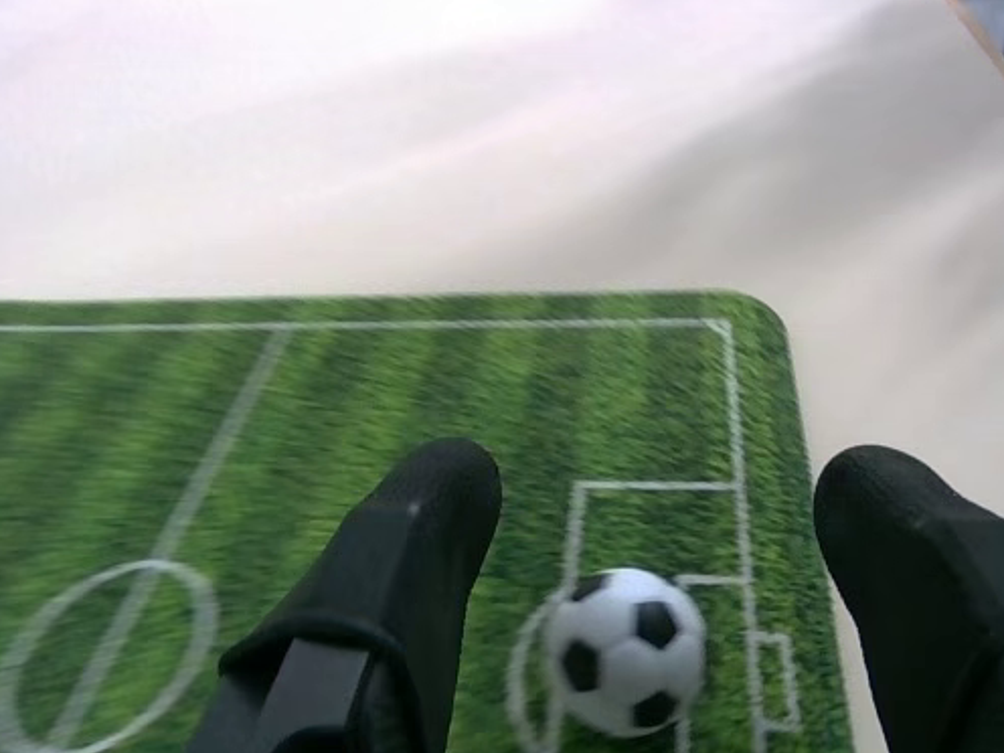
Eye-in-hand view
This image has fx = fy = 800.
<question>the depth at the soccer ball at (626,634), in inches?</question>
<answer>4.8 in</answer>
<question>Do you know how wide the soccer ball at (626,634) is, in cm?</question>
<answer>2.4 cm</answer>
